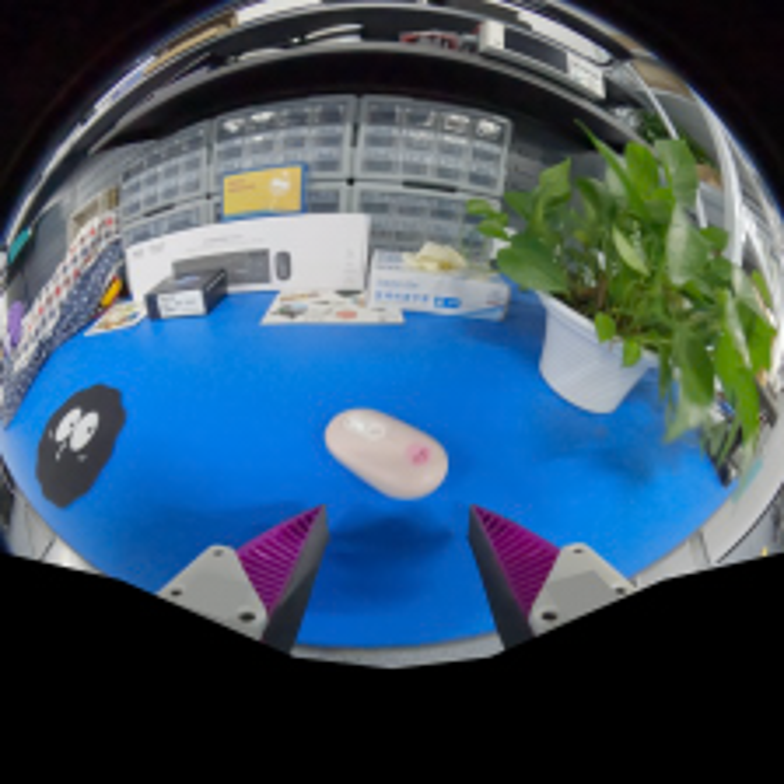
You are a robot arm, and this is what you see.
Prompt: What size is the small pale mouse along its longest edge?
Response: 0.095 metres end to end.

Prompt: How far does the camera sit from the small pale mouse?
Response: 0.214 metres from the camera.

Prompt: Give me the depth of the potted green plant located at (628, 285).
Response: 0.212 metres from the camera.

